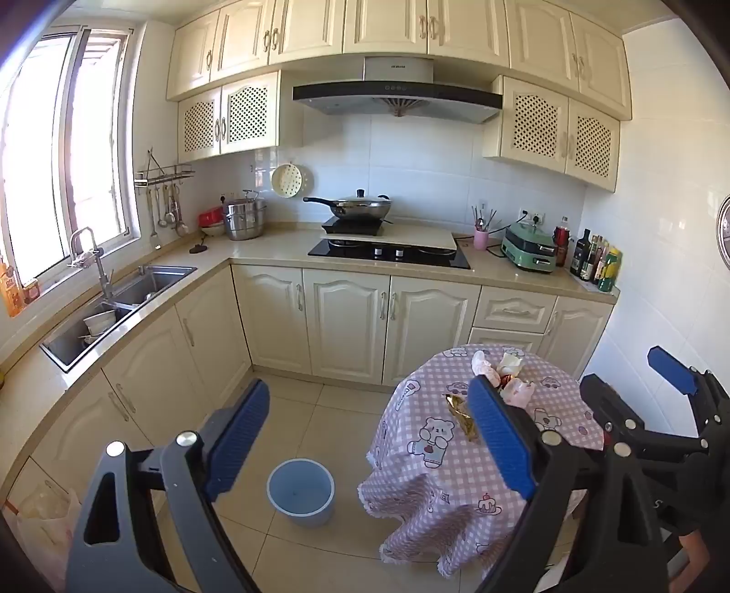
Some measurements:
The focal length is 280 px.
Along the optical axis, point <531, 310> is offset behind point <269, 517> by 0.29 m.
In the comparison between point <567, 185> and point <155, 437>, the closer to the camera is point <155, 437>.
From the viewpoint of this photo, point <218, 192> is 1.71 m away.
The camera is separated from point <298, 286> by 1.31 m.
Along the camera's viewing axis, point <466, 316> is 1.25 m out.
